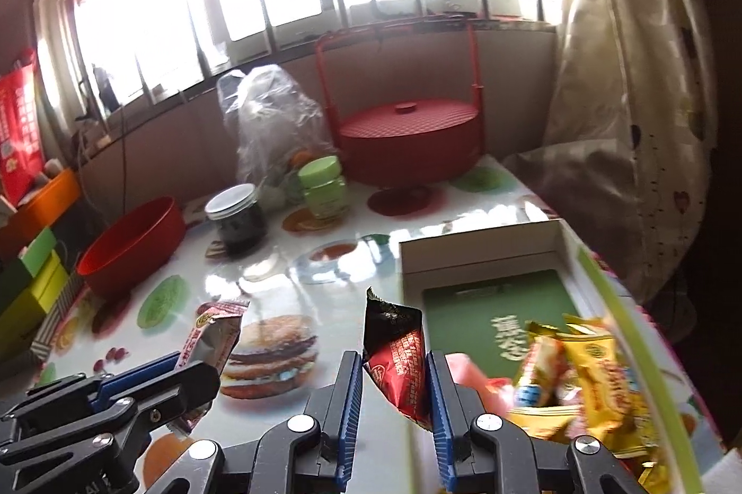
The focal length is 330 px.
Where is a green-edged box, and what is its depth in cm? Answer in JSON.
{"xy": [632, 343], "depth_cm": 16.1}
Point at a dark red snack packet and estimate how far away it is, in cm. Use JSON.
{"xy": [399, 356], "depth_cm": 11.2}
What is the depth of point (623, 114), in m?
0.447
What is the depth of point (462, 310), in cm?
24.8
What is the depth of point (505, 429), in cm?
7.6
